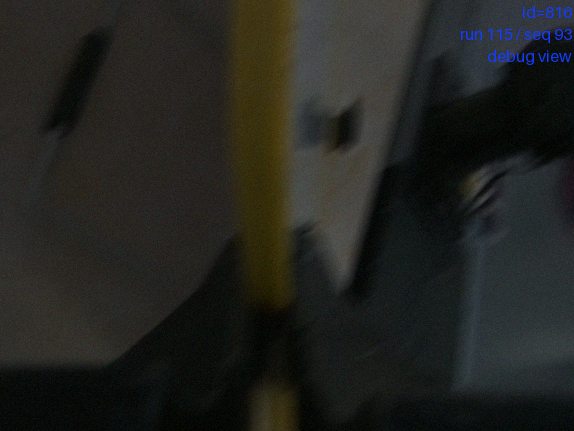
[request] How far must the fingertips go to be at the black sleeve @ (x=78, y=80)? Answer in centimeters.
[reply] 17 cm
